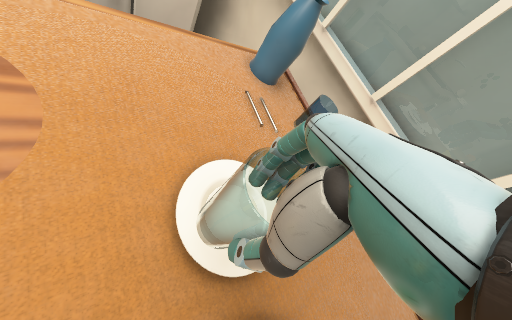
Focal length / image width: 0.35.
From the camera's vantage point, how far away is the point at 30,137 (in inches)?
10.00

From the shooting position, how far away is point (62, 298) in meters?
0.207

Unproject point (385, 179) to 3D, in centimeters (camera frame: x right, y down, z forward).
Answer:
(4.4, 0.7, 6.5)

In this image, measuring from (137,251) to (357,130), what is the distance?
0.296 meters

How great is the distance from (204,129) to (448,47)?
0.612m

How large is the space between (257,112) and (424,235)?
484 millimetres

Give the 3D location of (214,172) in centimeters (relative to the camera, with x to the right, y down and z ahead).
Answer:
(-7.5, 2.3, 35.3)

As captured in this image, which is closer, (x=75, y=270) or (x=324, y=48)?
(x=75, y=270)

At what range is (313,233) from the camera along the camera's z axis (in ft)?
0.286

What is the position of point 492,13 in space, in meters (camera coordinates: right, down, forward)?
(0.503, -0.312, 0.413)

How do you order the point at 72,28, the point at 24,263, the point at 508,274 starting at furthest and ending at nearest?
1. the point at 72,28
2. the point at 24,263
3. the point at 508,274

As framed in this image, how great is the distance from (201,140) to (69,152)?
19.4 cm

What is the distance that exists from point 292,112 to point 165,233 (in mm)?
488

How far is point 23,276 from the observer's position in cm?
20.0

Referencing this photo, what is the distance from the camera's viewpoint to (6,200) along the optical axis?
218mm

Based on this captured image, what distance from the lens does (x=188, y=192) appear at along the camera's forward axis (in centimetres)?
31.1

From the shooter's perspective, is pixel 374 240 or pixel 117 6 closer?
pixel 374 240

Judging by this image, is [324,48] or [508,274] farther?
[324,48]

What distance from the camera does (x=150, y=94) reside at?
1.238 ft

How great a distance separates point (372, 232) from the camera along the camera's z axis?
6.3 cm

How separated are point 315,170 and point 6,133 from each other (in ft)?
1.231

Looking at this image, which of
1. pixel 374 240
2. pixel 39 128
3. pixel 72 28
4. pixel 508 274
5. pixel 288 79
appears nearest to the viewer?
pixel 508 274

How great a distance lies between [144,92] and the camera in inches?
14.66
